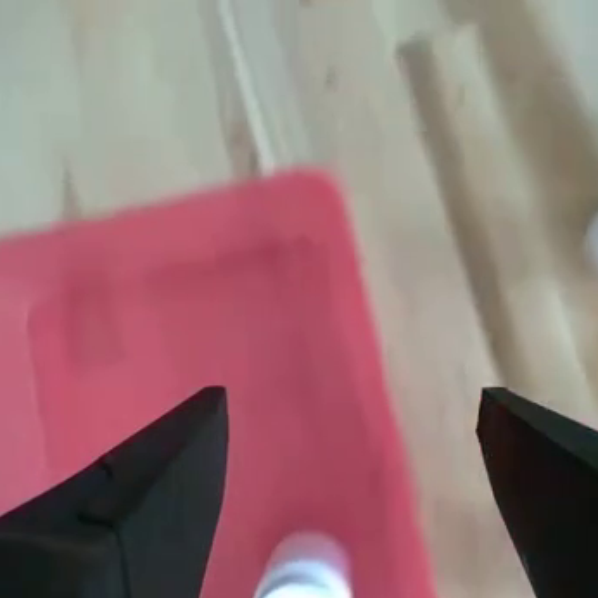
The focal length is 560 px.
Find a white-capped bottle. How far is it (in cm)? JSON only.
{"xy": [305, 593], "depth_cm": 20.4}
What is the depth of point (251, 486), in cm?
28.1
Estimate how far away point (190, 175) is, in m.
0.31
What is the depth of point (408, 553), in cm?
27.2
